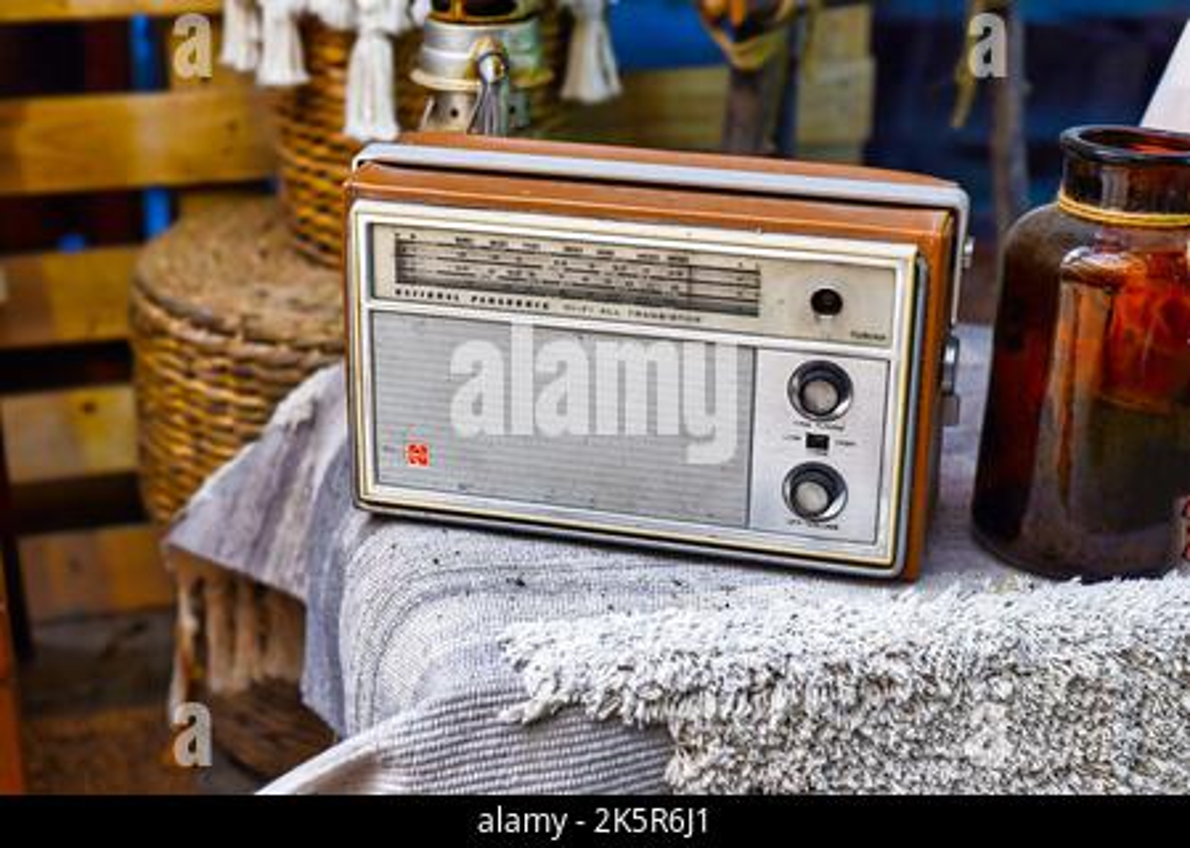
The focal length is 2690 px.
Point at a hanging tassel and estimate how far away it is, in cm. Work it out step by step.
Pixel: (372, 88)
Opposite edges: (372, 30), (372, 139)
Size in pixels = 139 − 30 = 109 px
Actual size ≈ 6.5 cm
Depth = focal length × actual size ÷ size in pixels = 2690 × 6.5 ÷ 109 = 160.4 cm
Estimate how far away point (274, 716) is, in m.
1.74
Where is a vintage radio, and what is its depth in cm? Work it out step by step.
Pixel: (653, 348)
Opposite edges: (351, 306), (950, 385)
Size in pixels = √((950 − 351)² + (385 − 306)²) = 604 px
Actual size ≈ 27.0 cm
Depth = focal length × actual size ÷ size in pixels = 2690 × 27.0 ÷ 604 = 120.2 cm
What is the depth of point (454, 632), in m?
1.18
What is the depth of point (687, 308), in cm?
118.9
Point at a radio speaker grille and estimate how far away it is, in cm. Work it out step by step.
Pixel: (552, 465)
Opposite edges: (375, 388), (748, 457)
Size in pixels = √((748 − 375)² + (457 − 388)²) = 379 px
Actual size ≈ 17.3 cm
Depth = focal length × actual size ÷ size in pixels = 2690 × 17.3 ÷ 379 = 122.8 cm
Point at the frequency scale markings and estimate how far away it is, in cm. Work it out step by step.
Pixel: (579, 271)
Opposite edges: (396, 255), (759, 287)
Size in pixels = √((759 − 396)² + (287 − 255)²) = 364 px
Actual size ≈ 16.2 cm
Depth = focal length × actual size ÷ size in pixels = 2690 × 16.2 ÷ 364 = 119.7 cm
